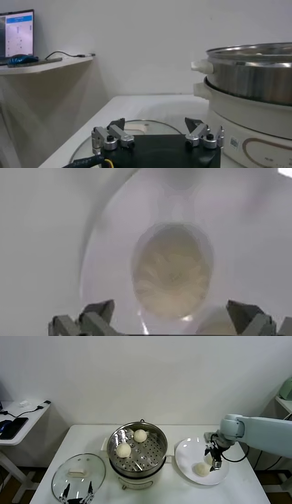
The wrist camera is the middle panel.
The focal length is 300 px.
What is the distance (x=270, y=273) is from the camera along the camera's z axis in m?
0.321

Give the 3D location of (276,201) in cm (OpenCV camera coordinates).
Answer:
(14.1, -5.4, 31.3)

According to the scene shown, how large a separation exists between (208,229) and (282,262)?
0.294 ft

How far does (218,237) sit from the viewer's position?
0.316 meters

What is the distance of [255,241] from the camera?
318mm

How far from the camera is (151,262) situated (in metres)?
0.316

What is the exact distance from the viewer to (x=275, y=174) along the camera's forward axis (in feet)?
1.013

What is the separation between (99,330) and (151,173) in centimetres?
18.9

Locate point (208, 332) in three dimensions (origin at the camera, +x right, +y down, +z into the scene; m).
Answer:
(0.068, 0.087, 0.325)

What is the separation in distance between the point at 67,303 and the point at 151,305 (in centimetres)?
8.9

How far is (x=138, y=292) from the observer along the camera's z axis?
1.045 feet

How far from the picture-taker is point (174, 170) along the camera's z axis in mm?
305

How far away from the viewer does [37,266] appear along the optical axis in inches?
12.49

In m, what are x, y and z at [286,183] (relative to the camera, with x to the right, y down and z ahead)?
(0.151, -0.074, 0.310)

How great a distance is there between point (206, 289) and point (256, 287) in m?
0.055

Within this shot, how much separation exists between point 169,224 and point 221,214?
0.057 metres

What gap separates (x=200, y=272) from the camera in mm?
319

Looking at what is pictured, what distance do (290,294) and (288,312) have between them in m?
0.020
